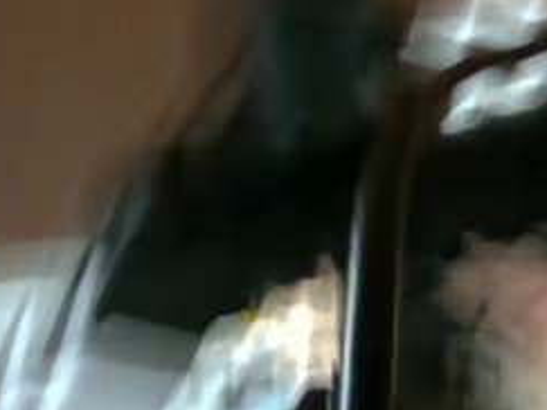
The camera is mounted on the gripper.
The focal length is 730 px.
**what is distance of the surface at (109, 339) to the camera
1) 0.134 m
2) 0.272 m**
2

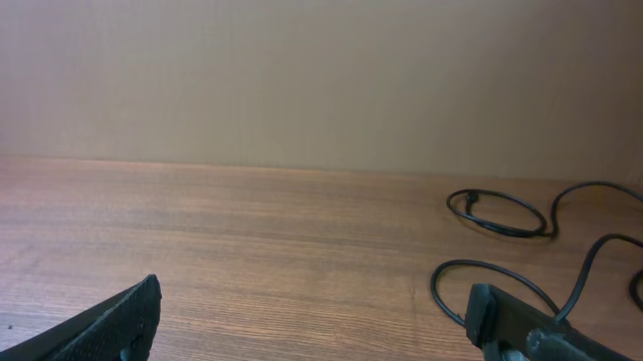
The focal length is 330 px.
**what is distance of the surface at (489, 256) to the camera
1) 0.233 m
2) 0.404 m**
2

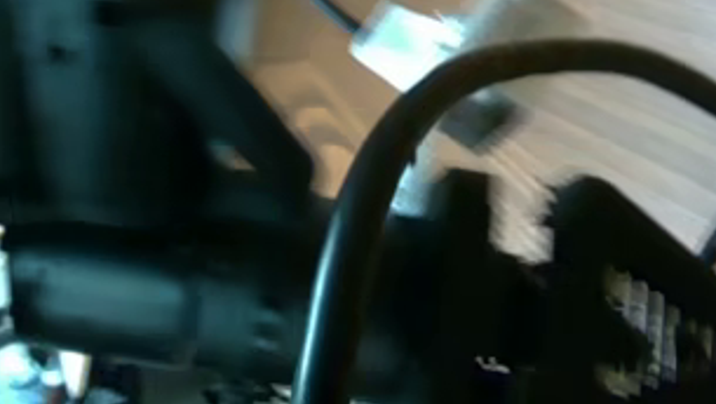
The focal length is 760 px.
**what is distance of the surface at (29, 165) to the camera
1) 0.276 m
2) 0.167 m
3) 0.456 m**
2

